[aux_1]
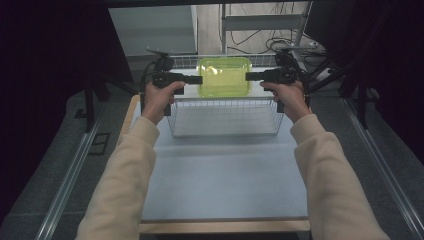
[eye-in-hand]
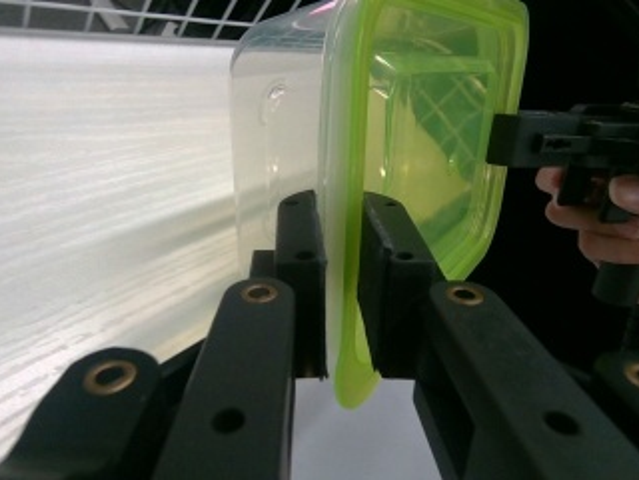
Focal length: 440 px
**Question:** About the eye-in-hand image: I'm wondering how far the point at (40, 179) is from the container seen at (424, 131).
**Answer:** roughly 31.0 centimetres

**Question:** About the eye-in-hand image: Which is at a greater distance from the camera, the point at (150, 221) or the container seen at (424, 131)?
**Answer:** the point at (150, 221)

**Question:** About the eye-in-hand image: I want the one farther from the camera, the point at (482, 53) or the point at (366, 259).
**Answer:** the point at (482, 53)

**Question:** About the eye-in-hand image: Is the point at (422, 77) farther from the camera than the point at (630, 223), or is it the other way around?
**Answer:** the point at (630, 223)

